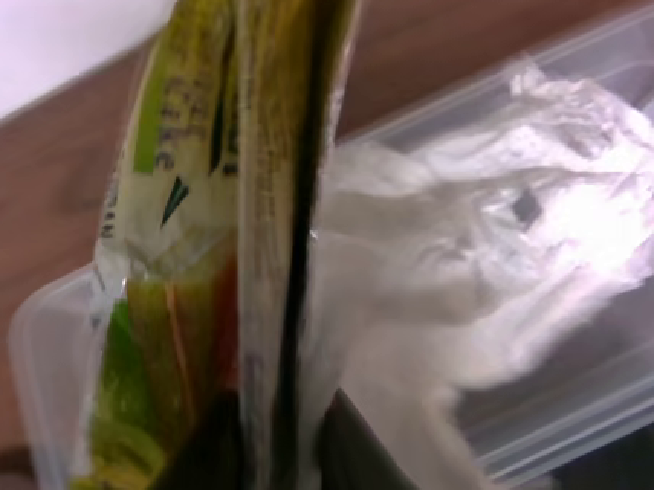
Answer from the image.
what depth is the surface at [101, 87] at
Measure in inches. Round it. Its depth is about 13 in.
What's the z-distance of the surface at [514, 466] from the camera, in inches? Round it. About 10 in from the camera.
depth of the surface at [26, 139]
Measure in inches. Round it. I'd estimate 13 in.
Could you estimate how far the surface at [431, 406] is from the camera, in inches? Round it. 9 in from the camera.
